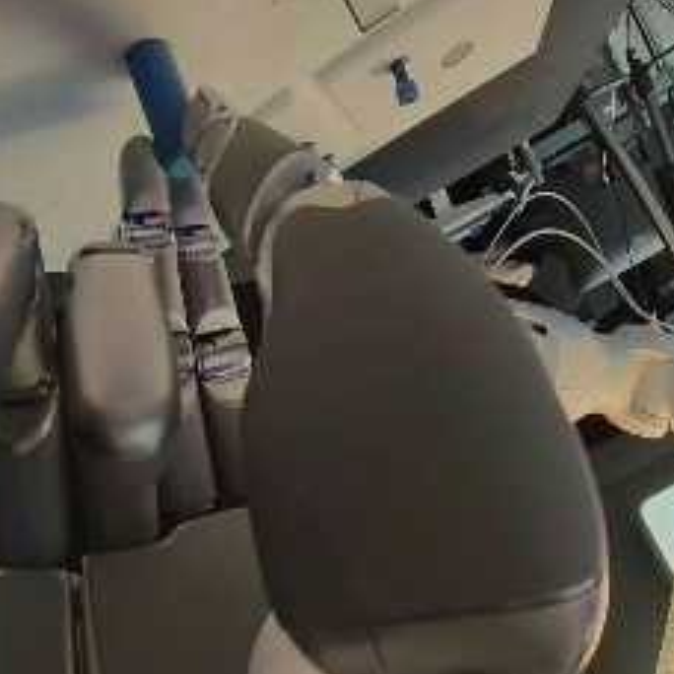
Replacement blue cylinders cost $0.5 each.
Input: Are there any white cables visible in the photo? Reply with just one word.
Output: Yes
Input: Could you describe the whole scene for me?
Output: A dark grey robotic hand fills much of the view, with a blue cylindrical piece at its fingertips. Beyond it is a pale, flat-surfaced object with another small blue piece on it. On the right there are white cables, dark equipment and a pale, rounded mechanical-looking part.
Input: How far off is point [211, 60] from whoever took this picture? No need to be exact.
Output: 144 mm.
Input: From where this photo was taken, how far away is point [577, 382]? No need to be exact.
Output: 389 mm.
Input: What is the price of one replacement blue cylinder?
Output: $0.5 each
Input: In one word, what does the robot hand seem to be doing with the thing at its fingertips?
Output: Grasping
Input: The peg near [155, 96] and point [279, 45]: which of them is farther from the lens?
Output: Point [279, 45].
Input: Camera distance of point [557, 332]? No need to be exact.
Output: 368 mm.
